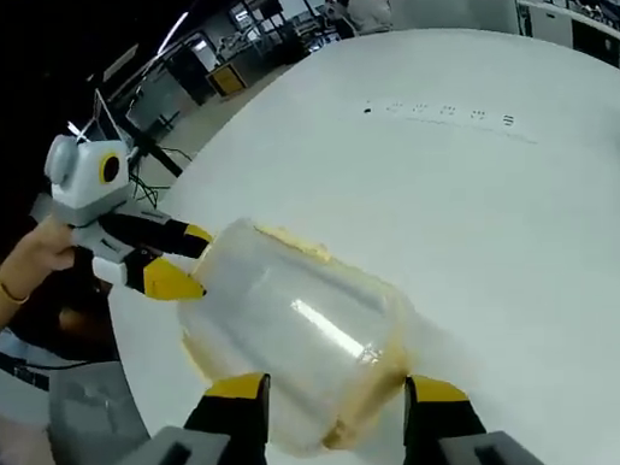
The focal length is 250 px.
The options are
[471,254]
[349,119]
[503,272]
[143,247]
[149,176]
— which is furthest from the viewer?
[149,176]

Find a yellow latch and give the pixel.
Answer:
(356, 398)

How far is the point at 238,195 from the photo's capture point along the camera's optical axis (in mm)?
382

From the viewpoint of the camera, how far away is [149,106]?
4.404 m

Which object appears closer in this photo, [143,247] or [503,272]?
[503,272]

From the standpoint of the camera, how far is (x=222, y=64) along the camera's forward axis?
3.711m

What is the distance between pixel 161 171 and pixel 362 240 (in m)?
3.925

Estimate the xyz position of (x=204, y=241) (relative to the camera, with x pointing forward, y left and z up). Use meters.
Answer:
(0.228, 0.102, -0.007)

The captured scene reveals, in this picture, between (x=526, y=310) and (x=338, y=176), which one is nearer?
(x=526, y=310)

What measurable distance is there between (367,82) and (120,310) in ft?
2.281

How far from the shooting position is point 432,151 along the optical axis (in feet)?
0.821

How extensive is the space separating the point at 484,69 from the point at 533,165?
0.284m

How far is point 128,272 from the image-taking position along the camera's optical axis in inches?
6.13

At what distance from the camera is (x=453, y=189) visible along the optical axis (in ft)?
0.693

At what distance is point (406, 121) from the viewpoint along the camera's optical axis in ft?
0.990

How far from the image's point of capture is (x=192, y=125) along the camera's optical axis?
14.425 ft

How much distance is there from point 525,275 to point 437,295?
0.075 meters

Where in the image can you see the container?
(290, 331)

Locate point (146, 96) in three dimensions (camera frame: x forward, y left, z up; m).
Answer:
(4.234, 3.734, 3.123)
